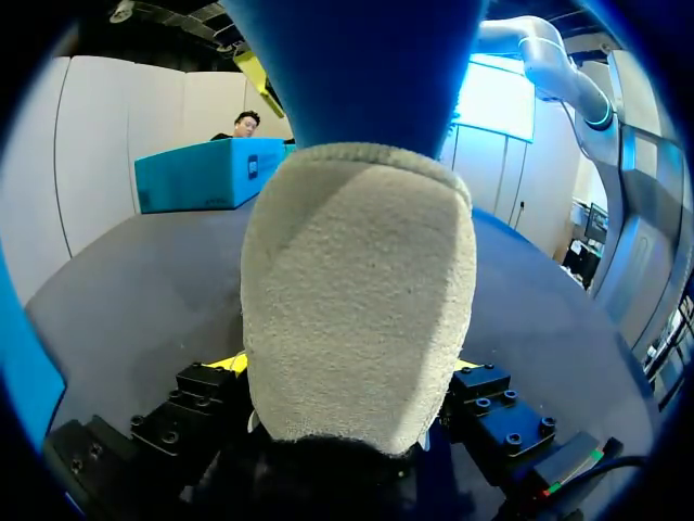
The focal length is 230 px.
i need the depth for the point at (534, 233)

75.8 in

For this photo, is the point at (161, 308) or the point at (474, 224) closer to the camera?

the point at (161, 308)

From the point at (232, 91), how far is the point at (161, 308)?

115.2 in

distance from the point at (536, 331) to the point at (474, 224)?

13.1 in

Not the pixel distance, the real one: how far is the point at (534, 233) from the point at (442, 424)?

111.6 in

